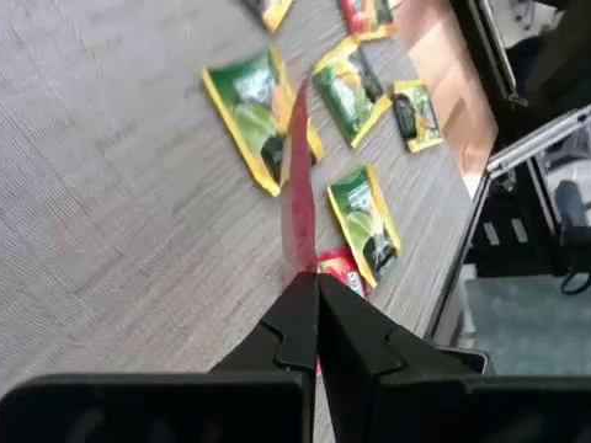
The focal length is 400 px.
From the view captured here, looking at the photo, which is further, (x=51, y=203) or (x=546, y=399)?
(x=51, y=203)

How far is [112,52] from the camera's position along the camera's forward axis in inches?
6.87

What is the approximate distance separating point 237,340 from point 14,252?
0.10m

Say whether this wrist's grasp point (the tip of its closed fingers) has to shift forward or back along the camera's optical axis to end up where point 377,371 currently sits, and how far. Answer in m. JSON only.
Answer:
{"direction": "back", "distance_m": 0.050}

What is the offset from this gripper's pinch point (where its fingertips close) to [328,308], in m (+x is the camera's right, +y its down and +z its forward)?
(0.000, -0.002, -0.025)

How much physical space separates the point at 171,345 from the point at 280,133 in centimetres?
13.6

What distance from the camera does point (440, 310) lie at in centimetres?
36.3

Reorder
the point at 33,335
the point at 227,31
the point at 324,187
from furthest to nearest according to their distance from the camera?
the point at 324,187, the point at 227,31, the point at 33,335

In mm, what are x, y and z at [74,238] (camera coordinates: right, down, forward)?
(-86, 6, 152)

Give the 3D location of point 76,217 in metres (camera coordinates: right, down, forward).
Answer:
(-0.086, -0.002, 0.153)

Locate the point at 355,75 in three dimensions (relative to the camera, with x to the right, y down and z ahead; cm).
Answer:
(4.6, -11.3, 31.1)

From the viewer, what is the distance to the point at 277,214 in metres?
0.23

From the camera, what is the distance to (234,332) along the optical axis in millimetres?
198

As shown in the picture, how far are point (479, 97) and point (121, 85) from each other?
0.50m

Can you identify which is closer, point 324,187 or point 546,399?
point 546,399

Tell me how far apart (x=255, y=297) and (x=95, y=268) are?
0.08 m

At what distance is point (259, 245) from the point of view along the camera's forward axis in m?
0.22

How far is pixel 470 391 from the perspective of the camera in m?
0.04

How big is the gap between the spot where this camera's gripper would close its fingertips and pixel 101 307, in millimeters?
96

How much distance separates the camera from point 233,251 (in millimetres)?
205

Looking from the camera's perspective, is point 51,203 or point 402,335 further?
point 51,203

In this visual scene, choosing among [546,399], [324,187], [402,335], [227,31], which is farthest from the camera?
[324,187]

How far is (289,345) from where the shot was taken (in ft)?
0.22

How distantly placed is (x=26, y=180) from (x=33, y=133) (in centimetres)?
1.9

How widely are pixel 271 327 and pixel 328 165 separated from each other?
21.3 centimetres

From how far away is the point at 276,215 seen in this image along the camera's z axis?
231 mm

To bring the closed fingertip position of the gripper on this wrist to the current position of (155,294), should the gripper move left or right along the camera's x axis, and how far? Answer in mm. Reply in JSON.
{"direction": "left", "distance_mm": 68}
